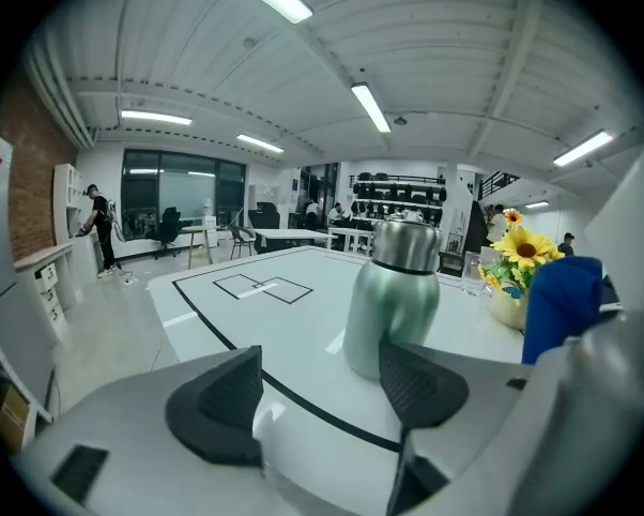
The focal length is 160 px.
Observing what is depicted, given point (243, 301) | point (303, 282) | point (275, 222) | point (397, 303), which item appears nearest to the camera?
point (397, 303)

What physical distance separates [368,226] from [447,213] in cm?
172.5

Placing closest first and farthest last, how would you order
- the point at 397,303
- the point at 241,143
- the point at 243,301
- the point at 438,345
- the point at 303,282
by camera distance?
the point at 397,303, the point at 438,345, the point at 243,301, the point at 303,282, the point at 241,143

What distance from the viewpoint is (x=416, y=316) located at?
0.317 feet

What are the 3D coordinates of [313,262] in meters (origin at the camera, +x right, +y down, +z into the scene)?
(-0.023, 0.014, 0.470)

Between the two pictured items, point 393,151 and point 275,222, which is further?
point 393,151

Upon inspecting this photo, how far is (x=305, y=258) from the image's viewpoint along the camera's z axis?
1.654 feet

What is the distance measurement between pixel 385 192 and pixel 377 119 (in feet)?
5.273

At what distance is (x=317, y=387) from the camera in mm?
112

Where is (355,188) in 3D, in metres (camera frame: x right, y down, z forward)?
(0.777, -1.596, 3.525)

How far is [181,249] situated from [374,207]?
187.86 inches

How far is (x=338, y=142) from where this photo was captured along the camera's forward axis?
3.505 m

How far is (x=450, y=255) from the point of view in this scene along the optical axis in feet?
6.866

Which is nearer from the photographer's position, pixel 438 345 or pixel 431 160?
pixel 438 345

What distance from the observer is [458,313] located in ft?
0.798

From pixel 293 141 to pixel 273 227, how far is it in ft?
8.946

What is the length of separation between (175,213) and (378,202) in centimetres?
460.1

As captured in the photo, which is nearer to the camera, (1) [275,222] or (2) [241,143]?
(1) [275,222]

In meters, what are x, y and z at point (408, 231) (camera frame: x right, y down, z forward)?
(0.056, -0.017, 0.098)

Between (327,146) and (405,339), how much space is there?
15.527ft

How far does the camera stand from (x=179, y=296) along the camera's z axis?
204 mm

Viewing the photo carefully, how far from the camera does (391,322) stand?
0.101 metres

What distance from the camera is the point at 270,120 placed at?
8.537ft
